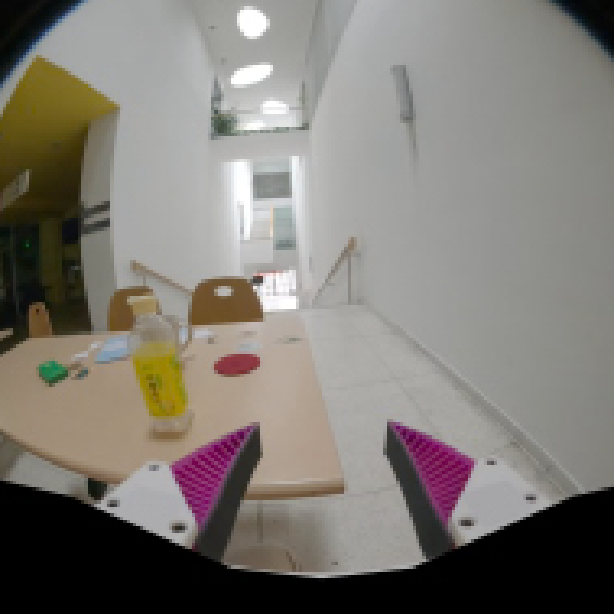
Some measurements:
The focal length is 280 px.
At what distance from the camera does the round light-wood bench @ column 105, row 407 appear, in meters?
0.352
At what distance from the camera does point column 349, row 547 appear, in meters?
0.716
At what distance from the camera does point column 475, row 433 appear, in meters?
1.226
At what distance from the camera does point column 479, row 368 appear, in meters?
1.531
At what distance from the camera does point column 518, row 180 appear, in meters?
1.016
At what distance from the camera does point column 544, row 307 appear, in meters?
0.984
